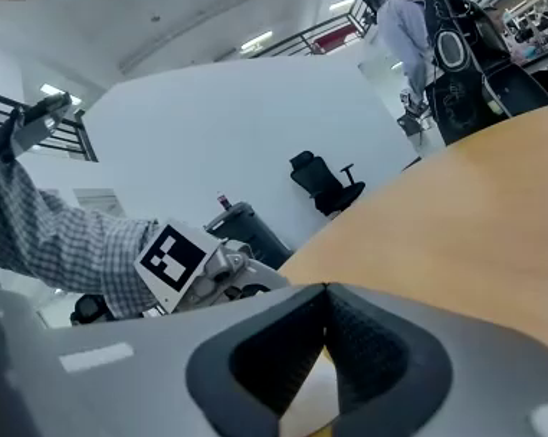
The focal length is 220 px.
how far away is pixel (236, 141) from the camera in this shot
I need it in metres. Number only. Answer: 2.47
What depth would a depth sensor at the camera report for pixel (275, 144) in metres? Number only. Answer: 2.46
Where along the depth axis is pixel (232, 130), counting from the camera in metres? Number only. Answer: 2.46
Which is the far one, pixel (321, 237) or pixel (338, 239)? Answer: pixel (321, 237)
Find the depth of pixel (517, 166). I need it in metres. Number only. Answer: 0.20
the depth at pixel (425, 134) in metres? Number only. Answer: 3.80
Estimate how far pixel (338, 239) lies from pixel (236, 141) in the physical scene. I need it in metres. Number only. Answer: 2.22
